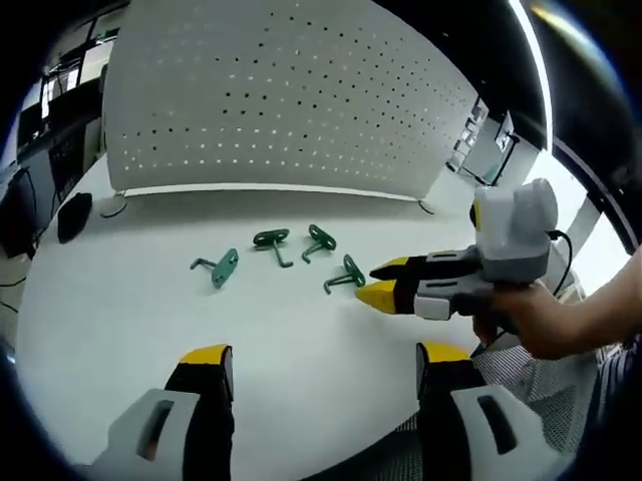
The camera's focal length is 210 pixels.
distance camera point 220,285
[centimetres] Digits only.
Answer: 18.4
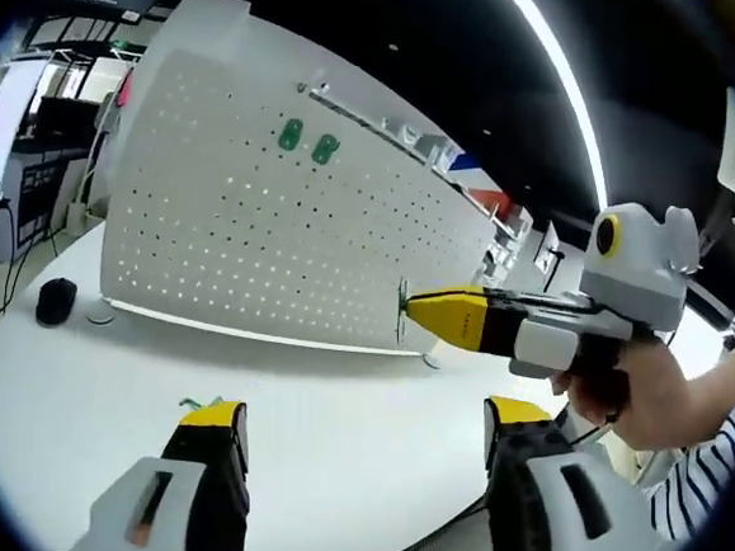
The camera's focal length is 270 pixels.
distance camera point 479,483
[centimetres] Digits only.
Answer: 28.1
